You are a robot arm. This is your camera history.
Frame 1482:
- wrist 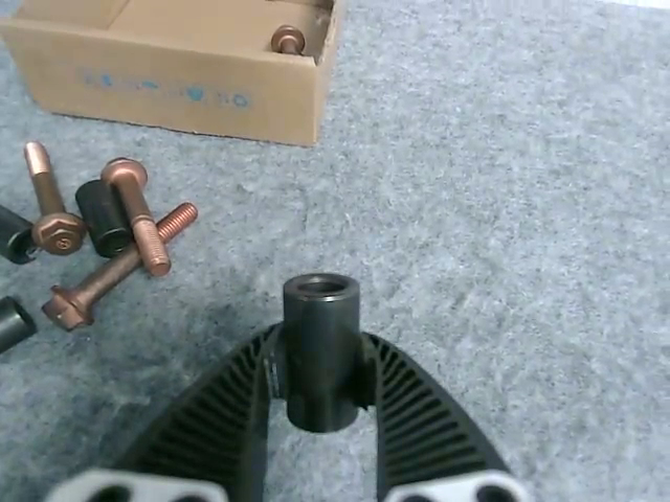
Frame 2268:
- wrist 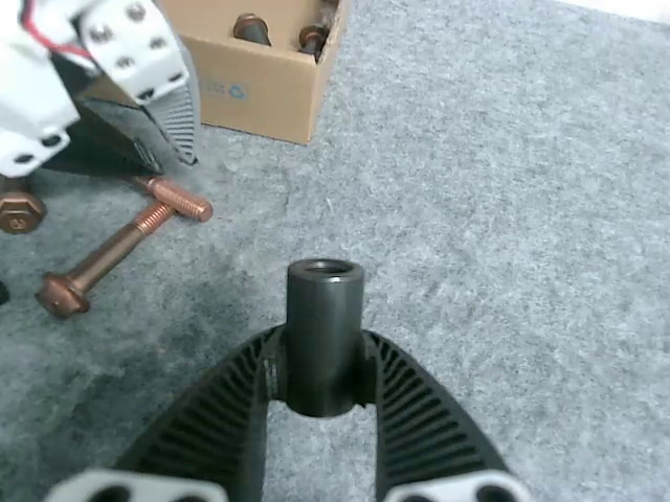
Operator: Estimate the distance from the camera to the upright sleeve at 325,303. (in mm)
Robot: 110
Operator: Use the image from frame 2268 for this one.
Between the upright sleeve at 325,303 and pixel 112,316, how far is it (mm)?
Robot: 115
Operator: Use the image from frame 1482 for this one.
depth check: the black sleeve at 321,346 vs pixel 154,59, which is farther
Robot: pixel 154,59
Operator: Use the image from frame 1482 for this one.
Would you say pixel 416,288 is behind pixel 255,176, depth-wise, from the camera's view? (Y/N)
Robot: N
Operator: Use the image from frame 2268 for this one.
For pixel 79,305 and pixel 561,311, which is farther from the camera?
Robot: pixel 561,311
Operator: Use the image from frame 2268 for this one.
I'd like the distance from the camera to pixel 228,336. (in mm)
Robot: 187
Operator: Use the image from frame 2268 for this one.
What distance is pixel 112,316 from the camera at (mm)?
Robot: 185
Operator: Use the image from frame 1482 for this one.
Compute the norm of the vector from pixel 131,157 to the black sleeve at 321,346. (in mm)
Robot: 181
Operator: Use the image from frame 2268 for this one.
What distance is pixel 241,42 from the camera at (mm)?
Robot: 215
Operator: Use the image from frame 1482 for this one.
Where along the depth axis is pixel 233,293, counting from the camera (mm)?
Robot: 201
